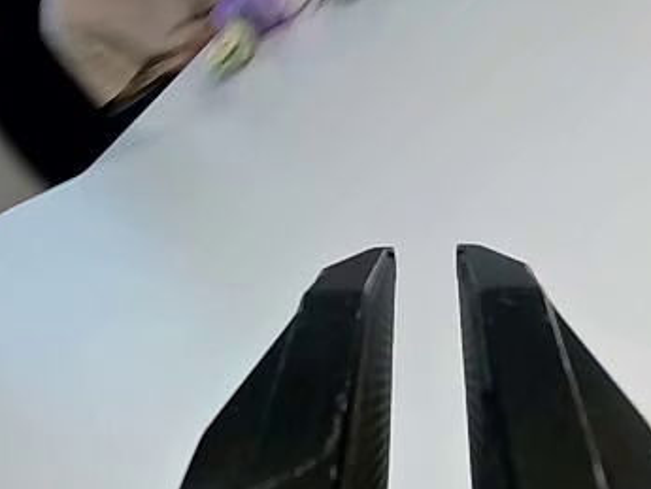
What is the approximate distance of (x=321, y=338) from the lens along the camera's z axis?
0.232 feet

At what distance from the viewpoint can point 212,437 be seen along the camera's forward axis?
66mm

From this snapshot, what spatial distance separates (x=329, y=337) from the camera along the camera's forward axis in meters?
0.071

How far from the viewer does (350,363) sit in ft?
0.219
